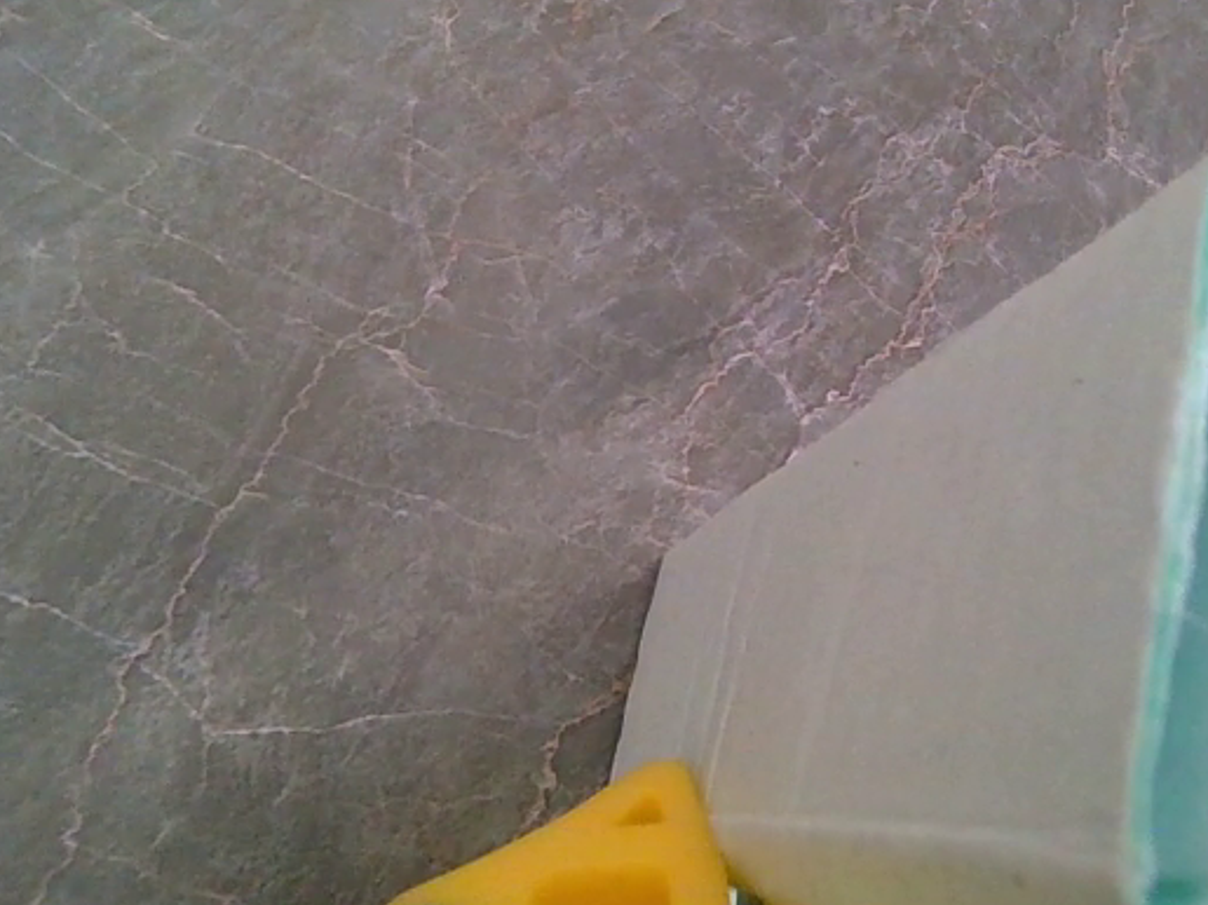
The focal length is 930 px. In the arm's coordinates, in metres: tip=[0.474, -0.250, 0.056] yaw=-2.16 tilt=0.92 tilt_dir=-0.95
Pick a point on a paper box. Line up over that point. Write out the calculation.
Paper box: pixel (972, 664)
Where the gripper would land: (736, 796)
Offset right in the picture ≈ -0.003 m
Offset up in the picture ≈ 0.006 m
Picture right, in the arm's axes = (cos(yaw), sin(yaw)) = (cos(-2.16), sin(-2.16)) = (-0.556, -0.831)
Picture up, in the arm's axes = (-sin(yaw), cos(yaw)) = (0.831, -0.556)
Move = offset right × picture right + offset up × picture up = -0.003 × (-0.556, -0.831) + 0.006 × (0.831, -0.556) = (0.007, -0.001) m
New position = tip + move = (0.474, -0.250) + (0.007, -0.001) = (0.481, -0.251) m
Length of the move = √(0.007² + (-0.001)²) = 0.007 m
Lined up to begin with (within 0.02 m)? 0.007 < 0.02, so yes
